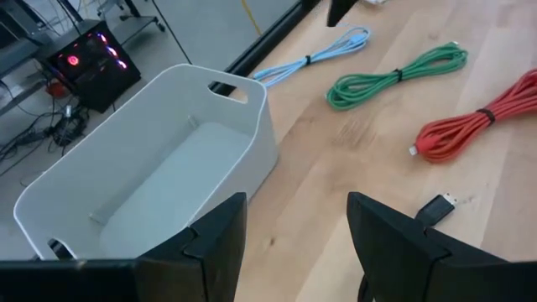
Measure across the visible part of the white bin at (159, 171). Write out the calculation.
Actual size ~ 20.5 cm
Edges: (21, 229), (267, 104)
Size in the image = sqrt((267 - 21)**2 + (229 - 104)**2) = 276 px
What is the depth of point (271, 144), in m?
0.254
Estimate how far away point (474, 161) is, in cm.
22.8
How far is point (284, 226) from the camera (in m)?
0.235
